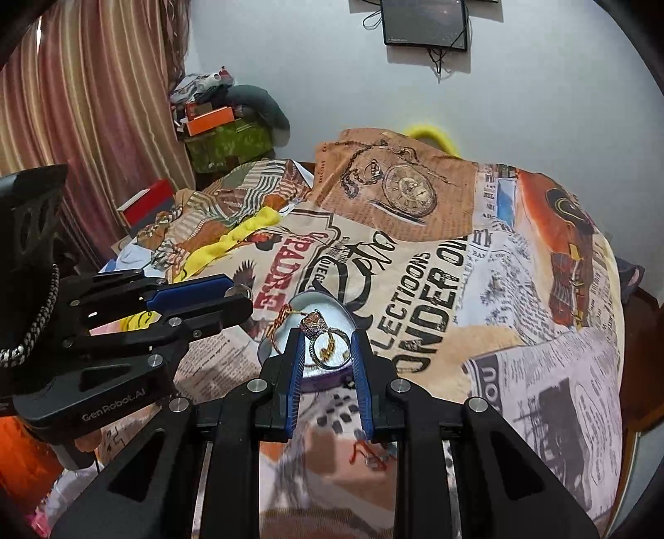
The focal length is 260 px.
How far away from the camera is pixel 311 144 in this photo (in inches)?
59.92

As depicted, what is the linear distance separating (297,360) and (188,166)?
6.209 feet

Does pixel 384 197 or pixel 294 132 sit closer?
pixel 384 197

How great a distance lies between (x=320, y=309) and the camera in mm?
270

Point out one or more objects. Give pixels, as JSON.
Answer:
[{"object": "gold chain", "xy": [281, 316]}, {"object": "jewelled ring", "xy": [314, 323]}, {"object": "small red-and-blue thread trinket", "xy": [371, 456]}, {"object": "thin silver bangle", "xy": [330, 348]}]

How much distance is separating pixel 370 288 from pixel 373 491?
215 millimetres

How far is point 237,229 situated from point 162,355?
0.478 meters

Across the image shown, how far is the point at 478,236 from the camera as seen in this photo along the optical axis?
1.143 feet

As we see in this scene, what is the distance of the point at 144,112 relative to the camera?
1144mm

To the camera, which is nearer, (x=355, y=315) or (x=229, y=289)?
(x=229, y=289)

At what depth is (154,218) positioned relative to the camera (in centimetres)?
89.1

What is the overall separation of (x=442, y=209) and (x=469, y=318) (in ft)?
1.119

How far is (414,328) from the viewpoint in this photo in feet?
0.838

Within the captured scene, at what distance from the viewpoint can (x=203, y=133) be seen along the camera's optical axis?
125.0cm

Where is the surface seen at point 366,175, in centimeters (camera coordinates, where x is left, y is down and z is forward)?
(-9.3, -21.2, 51.6)

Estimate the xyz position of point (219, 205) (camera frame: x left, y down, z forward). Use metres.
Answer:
(0.402, -0.266, 0.915)

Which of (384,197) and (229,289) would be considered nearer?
(229,289)

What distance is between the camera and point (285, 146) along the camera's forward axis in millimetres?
1630
